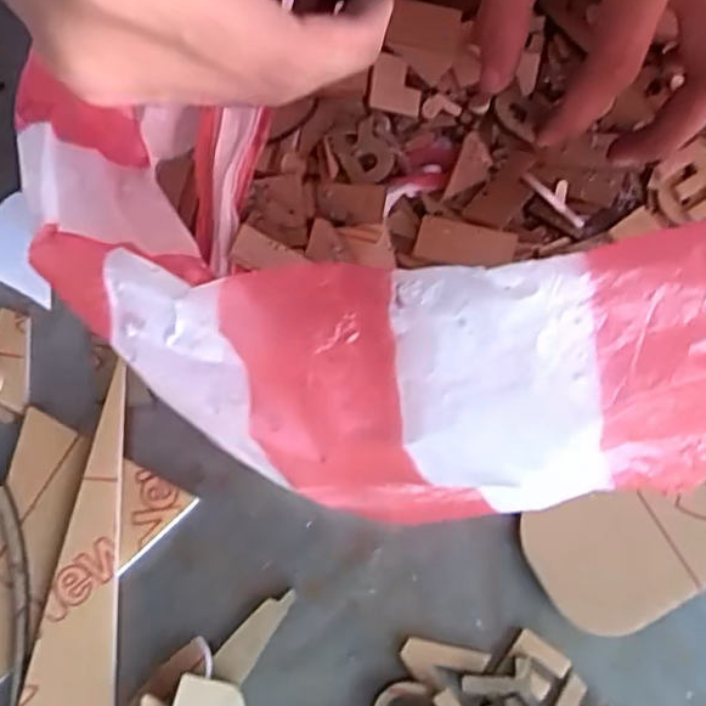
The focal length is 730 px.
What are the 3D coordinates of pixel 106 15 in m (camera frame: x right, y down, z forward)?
(-0.052, -0.072, 0.160)

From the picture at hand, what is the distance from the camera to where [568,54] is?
1.042 ft

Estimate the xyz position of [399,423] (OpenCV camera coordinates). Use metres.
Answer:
(0.011, 0.017, 0.170)

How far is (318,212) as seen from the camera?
0.293 metres

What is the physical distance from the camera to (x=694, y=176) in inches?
11.61

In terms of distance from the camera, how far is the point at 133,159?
0.876ft

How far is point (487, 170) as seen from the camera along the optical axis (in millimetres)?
307

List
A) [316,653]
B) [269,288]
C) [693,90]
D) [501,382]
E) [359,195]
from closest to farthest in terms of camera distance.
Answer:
[501,382], [269,288], [693,90], [316,653], [359,195]

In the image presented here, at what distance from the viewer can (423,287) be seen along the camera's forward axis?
6.08 inches

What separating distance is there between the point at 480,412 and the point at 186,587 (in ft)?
0.541

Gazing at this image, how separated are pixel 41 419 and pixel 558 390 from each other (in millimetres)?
213

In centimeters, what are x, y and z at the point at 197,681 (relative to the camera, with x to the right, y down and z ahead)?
(-5.4, 11.5, 25.3)

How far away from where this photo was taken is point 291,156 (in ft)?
0.971

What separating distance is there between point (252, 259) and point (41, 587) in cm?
14.3

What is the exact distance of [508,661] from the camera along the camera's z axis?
0.864ft

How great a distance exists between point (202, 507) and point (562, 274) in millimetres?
189

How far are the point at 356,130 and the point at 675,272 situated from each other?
0.630 ft

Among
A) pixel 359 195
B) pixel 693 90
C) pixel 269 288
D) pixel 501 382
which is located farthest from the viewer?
pixel 359 195

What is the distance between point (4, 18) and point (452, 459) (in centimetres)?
30.1

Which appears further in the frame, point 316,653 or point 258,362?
point 316,653

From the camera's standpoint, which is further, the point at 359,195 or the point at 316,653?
the point at 359,195

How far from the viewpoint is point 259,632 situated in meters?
0.265

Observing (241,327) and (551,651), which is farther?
(551,651)
